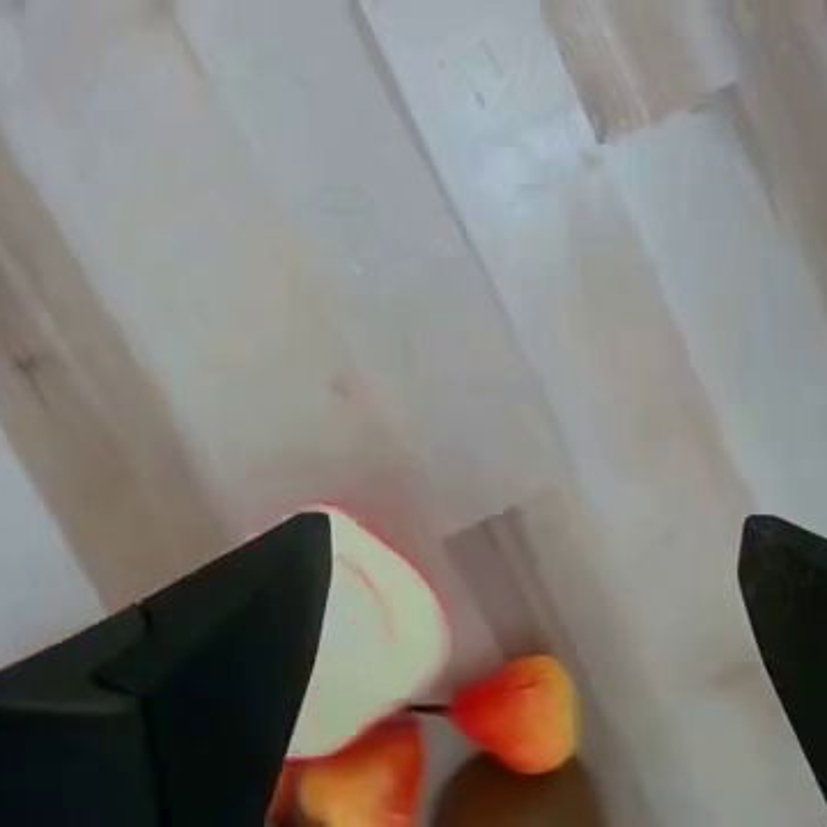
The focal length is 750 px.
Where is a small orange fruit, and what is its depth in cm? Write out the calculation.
Position in the image: (515, 713)
Edges: (487, 674), (570, 757)
Apparent span = √((570 - 487)² + (757 - 674)²) = 117 px
Actual span ≈ 3.0 cm
Depth = focal length · actual span / apparent span = 750 · 3.0 / 117 = 19.2 cm
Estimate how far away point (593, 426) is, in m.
0.216
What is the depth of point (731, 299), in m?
0.217
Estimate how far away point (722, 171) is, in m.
0.213
